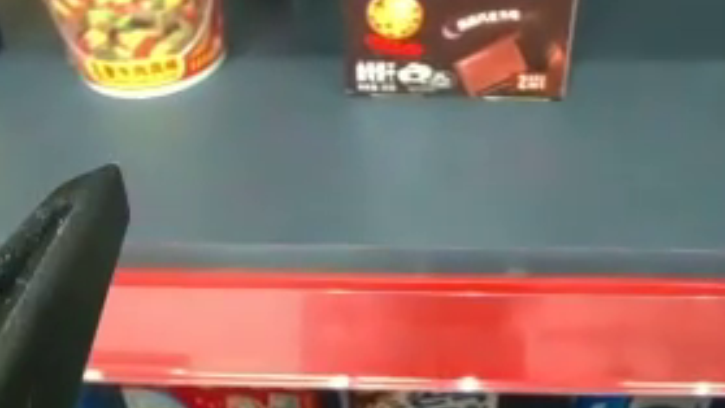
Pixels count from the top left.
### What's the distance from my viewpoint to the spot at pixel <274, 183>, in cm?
It's roughly 32.1 cm from the lens.

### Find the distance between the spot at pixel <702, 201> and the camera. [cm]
About 30.0 cm from the camera.

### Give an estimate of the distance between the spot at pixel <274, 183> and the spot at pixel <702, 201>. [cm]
Estimated: 15.5 cm.

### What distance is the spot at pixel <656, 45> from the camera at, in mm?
Its depth is about 385 mm.

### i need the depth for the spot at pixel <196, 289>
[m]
Around 0.294 m.

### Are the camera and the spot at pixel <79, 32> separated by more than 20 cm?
Yes.

